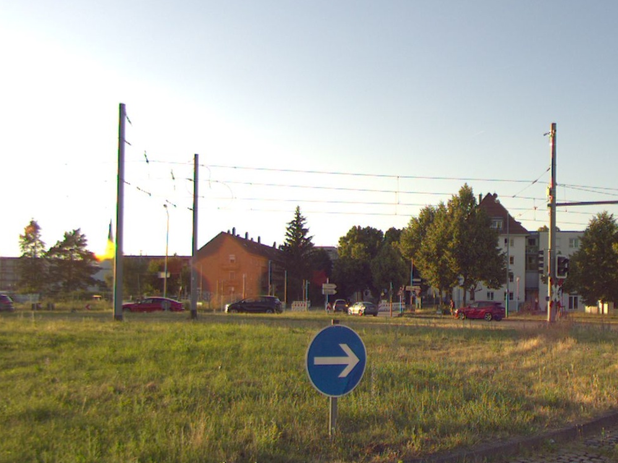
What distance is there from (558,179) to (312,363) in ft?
84.8

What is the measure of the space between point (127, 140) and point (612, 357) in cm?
2190

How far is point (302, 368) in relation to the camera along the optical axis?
506 centimetres

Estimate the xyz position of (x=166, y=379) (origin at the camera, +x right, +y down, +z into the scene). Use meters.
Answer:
(-1.65, 1.70, 7.43)

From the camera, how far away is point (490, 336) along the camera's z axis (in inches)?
629

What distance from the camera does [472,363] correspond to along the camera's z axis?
9.68 meters

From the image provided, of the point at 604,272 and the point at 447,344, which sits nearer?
the point at 447,344

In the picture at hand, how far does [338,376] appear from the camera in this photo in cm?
520

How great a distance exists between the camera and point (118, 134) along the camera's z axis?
86.4ft

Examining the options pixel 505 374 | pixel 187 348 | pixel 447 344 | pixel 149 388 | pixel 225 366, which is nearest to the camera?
pixel 149 388

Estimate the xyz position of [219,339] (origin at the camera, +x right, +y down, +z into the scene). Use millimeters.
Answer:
(-1679, 2025, 12075)

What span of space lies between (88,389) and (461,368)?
5.22 meters

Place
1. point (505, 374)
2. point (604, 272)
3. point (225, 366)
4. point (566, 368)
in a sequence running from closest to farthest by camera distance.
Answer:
point (505, 374) → point (225, 366) → point (566, 368) → point (604, 272)

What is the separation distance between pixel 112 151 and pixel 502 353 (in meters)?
19.2

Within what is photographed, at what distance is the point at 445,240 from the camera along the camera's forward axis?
55455 millimetres

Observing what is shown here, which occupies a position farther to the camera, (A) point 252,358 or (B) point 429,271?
(B) point 429,271

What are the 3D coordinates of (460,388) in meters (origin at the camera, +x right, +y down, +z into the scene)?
(1.87, 1.87, 7.25)

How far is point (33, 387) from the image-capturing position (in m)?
7.05

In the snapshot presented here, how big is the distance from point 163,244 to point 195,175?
100ft

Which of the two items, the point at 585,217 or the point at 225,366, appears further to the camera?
the point at 585,217

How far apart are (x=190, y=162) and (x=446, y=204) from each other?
101 feet

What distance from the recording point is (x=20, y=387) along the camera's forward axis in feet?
24.3

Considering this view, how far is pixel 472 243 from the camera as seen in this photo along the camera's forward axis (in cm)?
5507
